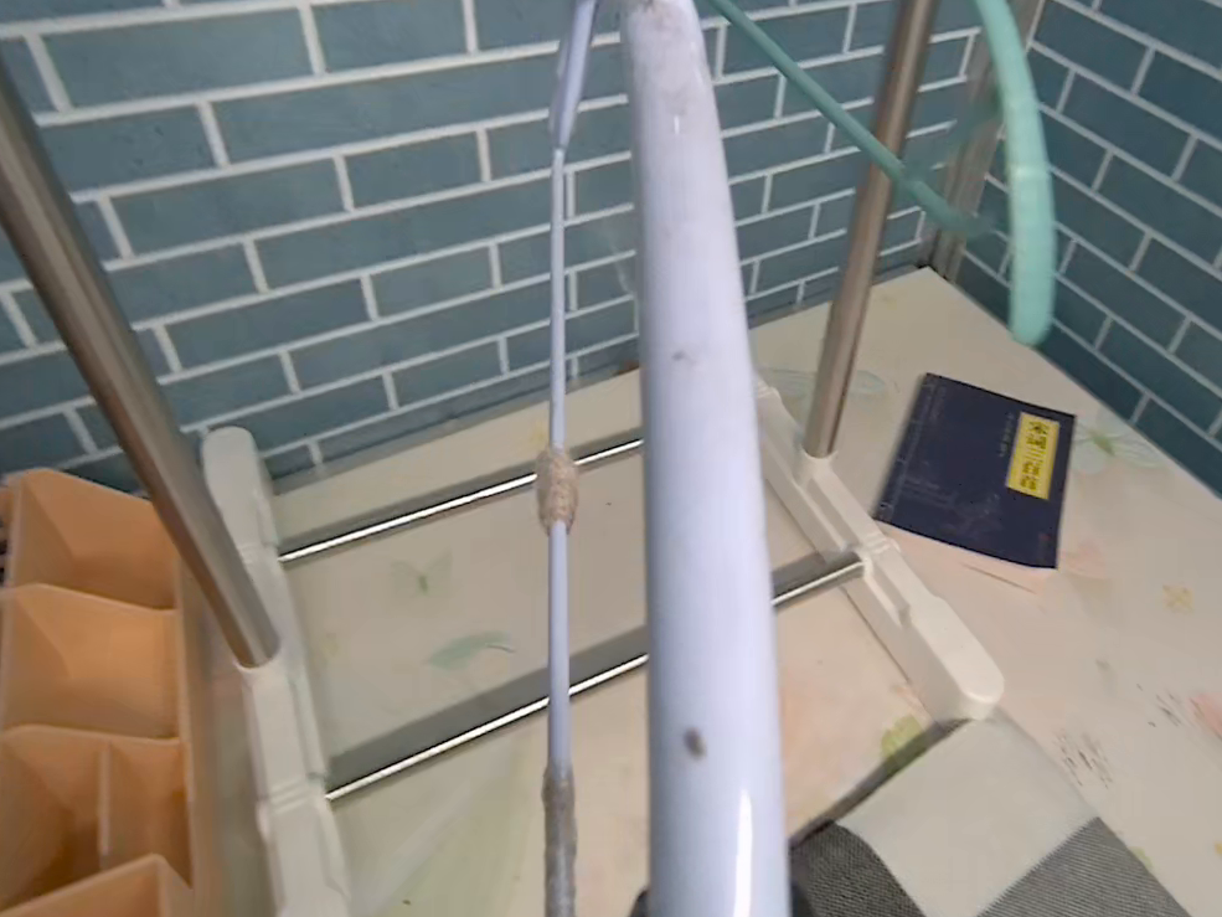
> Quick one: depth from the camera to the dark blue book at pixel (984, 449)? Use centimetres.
68.3 centimetres
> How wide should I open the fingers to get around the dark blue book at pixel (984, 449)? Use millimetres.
133 millimetres
